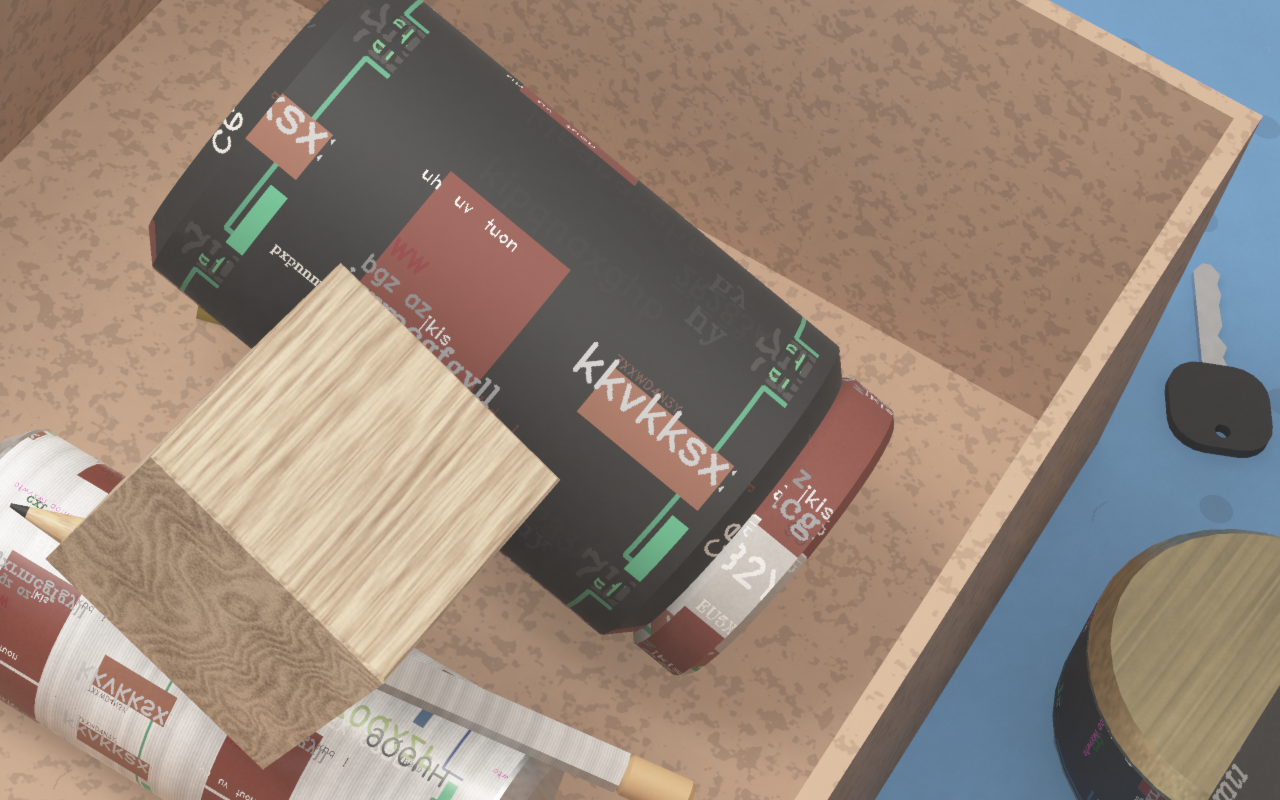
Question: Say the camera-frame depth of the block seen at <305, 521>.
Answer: Roughly 65.7 cm.

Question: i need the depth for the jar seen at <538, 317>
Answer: Roughly 73.3 cm.

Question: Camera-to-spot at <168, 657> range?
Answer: Roughly 69.2 cm.

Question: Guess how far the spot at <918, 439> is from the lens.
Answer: Roughly 85.2 cm.

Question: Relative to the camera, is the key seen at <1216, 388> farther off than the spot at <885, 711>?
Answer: Yep.

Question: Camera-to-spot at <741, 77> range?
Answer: Roughly 83.7 cm.

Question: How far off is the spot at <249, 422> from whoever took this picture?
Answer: Roughly 65.9 cm.

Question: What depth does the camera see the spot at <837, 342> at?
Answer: Roughly 86.5 cm.

